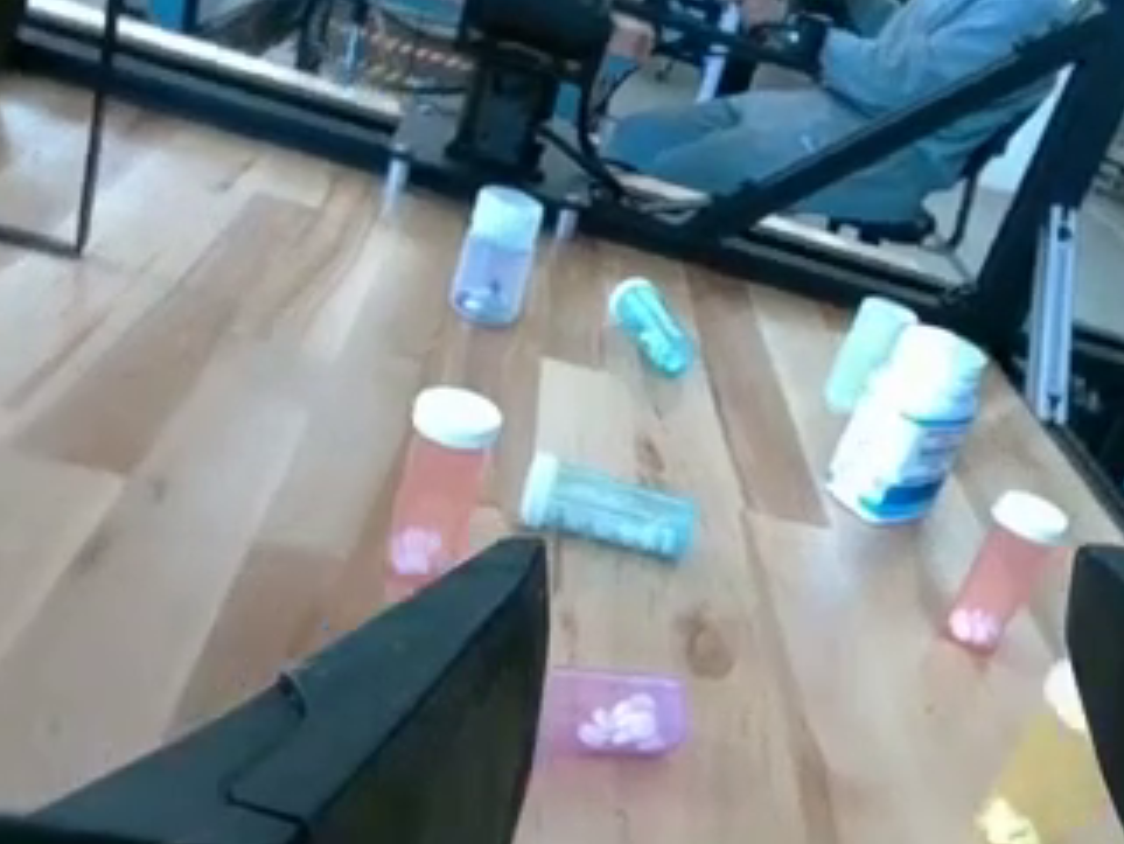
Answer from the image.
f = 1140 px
To move the white bottle seen at (x=912, y=422) off the picture by the shortest route, should it be slid left or right?
Right
If this photo is mirrored horizontally, which side of the white bottle seen at (x=912, y=422) will the white cap seen at (x=453, y=414) be on, left or right?
Right
